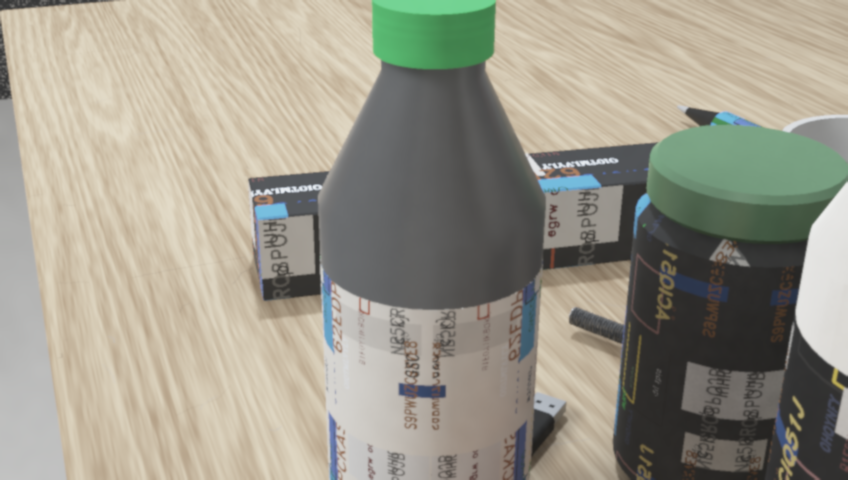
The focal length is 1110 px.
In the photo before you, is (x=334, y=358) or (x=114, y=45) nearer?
(x=334, y=358)

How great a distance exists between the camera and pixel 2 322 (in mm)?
2049

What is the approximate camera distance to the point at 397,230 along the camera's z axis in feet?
0.868

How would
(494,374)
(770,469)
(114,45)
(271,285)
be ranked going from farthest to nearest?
(114,45)
(271,285)
(494,374)
(770,469)

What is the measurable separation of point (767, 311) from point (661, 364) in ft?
0.124

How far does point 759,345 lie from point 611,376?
0.114 metres

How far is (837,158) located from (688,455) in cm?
10.1

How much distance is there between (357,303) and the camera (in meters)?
0.278

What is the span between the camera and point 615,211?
50.1 centimetres

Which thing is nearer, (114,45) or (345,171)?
(345,171)

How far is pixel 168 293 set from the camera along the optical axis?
486mm

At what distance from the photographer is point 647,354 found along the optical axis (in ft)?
1.121

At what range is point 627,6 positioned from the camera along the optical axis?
924 mm

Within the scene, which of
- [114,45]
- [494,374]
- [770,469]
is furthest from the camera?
[114,45]

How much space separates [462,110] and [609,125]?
0.424 metres

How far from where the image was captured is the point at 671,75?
761 mm

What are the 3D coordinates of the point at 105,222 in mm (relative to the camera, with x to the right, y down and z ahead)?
(-158, -9, 549)

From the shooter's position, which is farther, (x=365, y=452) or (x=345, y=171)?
(x=365, y=452)

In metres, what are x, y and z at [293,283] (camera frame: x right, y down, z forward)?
(-0.056, 0.019, 0.479)

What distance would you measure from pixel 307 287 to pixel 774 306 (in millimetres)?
224

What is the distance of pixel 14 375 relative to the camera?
1.893m

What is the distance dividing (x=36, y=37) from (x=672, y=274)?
647 millimetres

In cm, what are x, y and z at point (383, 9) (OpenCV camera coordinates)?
(-0.9, -5.4, 25.8)
